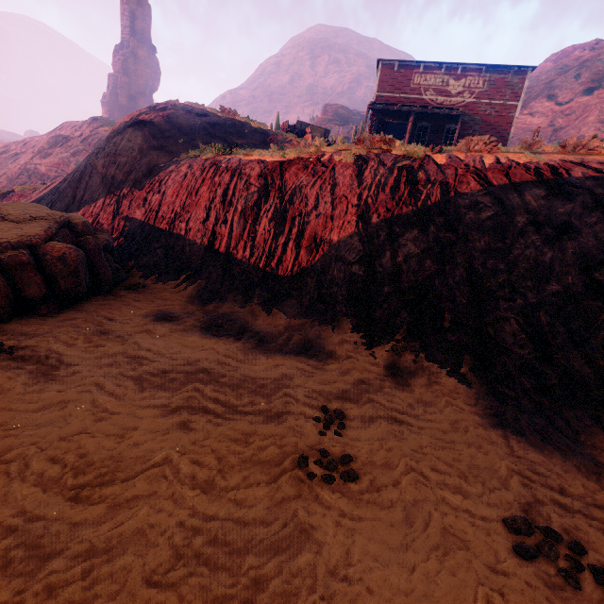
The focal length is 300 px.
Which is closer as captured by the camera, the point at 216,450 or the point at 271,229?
the point at 216,450

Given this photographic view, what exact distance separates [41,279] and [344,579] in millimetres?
7406

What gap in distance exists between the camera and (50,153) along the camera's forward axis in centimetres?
3938

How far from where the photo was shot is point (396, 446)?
3.98 meters

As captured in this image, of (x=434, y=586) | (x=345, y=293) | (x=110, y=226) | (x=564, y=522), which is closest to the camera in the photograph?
(x=434, y=586)

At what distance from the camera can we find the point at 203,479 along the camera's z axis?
3080 millimetres

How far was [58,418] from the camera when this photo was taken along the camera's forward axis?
3629 mm

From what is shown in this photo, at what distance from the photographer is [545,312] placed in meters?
6.43

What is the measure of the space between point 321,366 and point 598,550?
13.2 feet

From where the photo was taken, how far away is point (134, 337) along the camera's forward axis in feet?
19.4

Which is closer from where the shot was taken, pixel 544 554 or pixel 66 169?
pixel 544 554

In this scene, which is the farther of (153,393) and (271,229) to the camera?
(271,229)

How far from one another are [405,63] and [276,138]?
11.8 metres

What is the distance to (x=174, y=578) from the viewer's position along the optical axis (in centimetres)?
221

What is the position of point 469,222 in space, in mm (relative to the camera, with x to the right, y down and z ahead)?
(4268, -2032, 7695)

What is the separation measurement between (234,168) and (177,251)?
3504 millimetres

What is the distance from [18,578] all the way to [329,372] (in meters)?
4.39

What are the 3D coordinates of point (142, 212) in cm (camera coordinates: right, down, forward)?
(-636, -357, 1209)

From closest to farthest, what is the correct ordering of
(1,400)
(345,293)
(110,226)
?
(1,400), (345,293), (110,226)

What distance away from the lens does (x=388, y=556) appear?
2611 millimetres

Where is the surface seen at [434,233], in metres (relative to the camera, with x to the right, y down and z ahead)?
(3.43, -1.77, 7.82)

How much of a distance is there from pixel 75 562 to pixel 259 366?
11.4 ft

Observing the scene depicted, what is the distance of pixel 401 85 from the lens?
72.8ft
